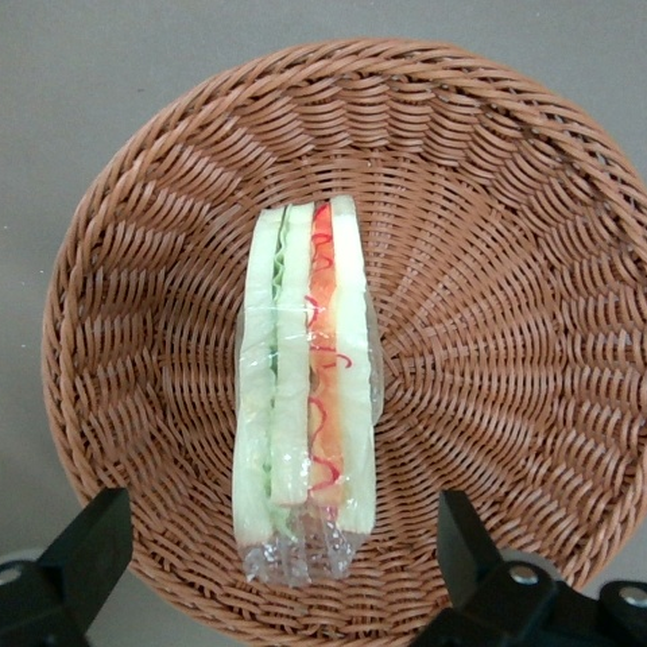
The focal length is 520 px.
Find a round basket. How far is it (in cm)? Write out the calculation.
Position in the image: (541, 270)
Edges: (272, 56), (447, 597)
Size in pixels = sqrt((447 - 272)^2 + (597 - 56)^2) = 569 px
True size: about 27.0 cm
Depth = focal length * true size / size in pixels = 520 * 27.0 / 569 = 24.7 cm
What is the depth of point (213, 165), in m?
0.240
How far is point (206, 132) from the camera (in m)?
0.220
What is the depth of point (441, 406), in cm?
27.7
